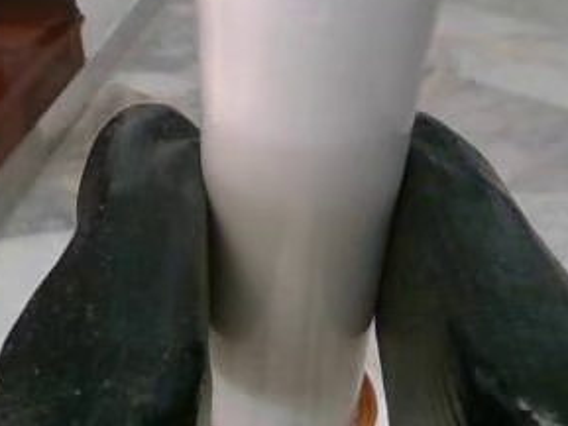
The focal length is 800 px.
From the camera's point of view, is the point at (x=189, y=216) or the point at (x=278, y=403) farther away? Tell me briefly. The point at (x=278, y=403).
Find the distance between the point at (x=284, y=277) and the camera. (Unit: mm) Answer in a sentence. The point at (x=284, y=277) sits about 83 mm away.
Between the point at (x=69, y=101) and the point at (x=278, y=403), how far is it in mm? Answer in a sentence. I'd say 1231 mm.
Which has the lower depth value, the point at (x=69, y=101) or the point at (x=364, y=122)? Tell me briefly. The point at (x=364, y=122).
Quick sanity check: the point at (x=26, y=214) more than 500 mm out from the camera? Yes.
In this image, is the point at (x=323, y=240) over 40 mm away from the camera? Yes.
